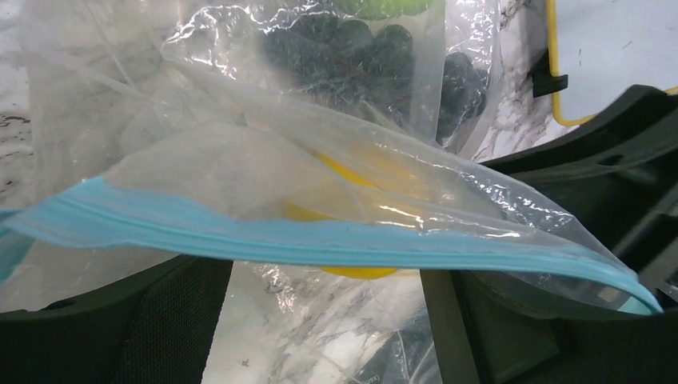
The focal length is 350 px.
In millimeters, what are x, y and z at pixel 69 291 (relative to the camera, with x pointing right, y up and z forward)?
(-109, -38, 137)

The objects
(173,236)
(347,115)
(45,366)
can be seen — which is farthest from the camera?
(347,115)

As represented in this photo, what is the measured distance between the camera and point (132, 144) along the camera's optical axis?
139mm

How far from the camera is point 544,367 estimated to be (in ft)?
0.200

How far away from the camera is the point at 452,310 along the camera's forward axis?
0.350ft

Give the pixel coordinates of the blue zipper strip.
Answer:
(321, 240)

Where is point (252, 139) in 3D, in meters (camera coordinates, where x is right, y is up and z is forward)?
(-0.043, 0.027, 0.164)

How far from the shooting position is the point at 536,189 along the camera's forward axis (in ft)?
0.540

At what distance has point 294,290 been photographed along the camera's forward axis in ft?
0.702

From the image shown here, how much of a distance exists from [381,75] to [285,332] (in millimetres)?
171

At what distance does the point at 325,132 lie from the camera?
173 mm

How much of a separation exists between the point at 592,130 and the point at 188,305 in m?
0.208

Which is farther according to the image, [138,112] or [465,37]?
[465,37]

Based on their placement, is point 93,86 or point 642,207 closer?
point 93,86

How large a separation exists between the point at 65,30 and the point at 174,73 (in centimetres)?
3.6

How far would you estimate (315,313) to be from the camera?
0.231 meters

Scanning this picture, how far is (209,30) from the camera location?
0.148 metres

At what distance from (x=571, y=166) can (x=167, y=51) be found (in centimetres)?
18.6
